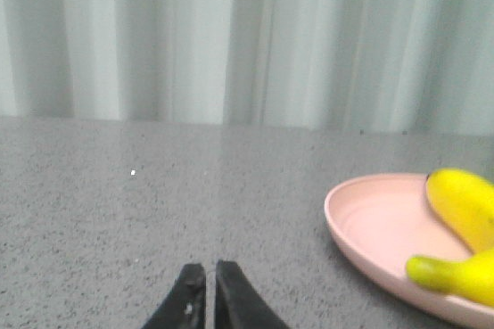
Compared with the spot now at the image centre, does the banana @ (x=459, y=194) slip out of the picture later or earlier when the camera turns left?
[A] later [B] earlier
[B] earlier
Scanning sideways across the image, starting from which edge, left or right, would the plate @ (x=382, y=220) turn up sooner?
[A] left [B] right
[B] right
